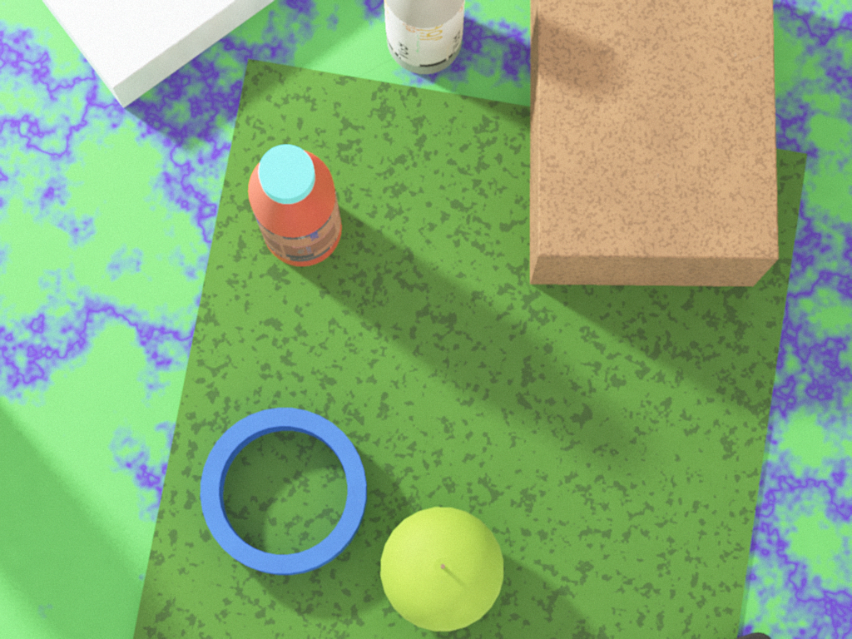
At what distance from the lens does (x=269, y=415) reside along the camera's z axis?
44.35 inches

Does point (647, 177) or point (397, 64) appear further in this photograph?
point (397, 64)

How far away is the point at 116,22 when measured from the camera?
1150 mm

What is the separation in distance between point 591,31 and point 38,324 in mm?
378

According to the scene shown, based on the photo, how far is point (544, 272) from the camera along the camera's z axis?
1128 mm

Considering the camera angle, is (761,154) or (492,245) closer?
(761,154)

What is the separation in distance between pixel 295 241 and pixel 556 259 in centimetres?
15.0

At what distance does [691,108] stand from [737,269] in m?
0.10

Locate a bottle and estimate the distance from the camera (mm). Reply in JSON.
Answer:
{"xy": [295, 205], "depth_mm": 1049}

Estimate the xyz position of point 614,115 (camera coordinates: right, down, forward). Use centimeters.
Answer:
(10.8, -11.7, 109.4)

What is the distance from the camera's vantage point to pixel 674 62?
1099 millimetres

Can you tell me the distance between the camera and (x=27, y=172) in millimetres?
1178

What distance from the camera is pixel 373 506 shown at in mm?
1142

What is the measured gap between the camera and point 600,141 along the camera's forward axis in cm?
109.2

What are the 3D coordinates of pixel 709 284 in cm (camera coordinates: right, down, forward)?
(17.3, -2.1, 116.1)

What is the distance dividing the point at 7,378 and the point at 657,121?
42.0cm

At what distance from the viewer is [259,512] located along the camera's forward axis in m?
1.14
